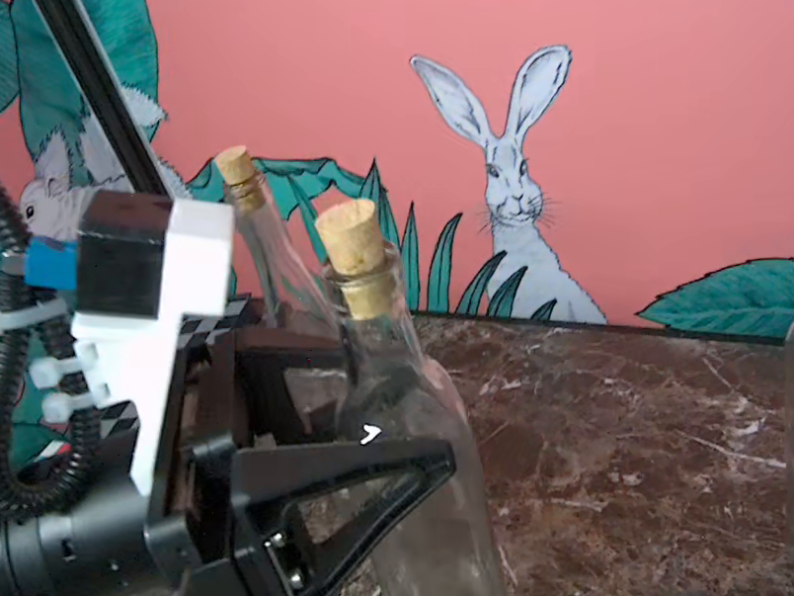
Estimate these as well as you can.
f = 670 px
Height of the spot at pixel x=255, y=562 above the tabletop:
0.29 metres
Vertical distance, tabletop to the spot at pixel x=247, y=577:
0.28 metres
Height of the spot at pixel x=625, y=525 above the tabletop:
0.00 metres
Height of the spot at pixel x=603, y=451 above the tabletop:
0.00 metres
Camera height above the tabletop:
0.46 metres
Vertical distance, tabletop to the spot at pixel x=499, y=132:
0.20 metres
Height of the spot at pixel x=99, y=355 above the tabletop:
0.35 metres
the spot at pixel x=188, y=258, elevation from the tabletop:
0.38 metres
